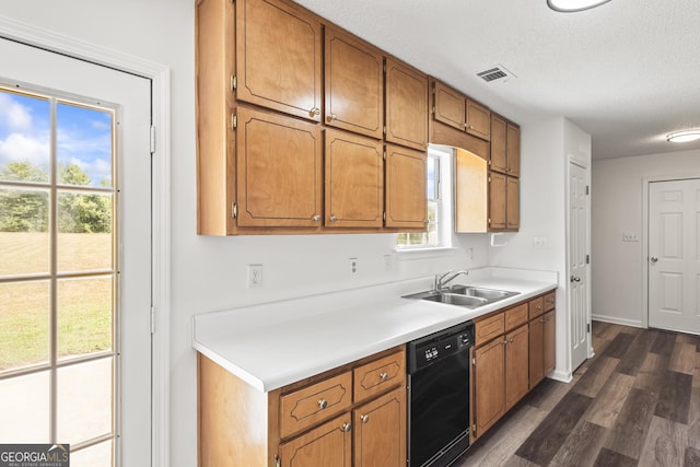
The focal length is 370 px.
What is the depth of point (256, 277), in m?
1.876
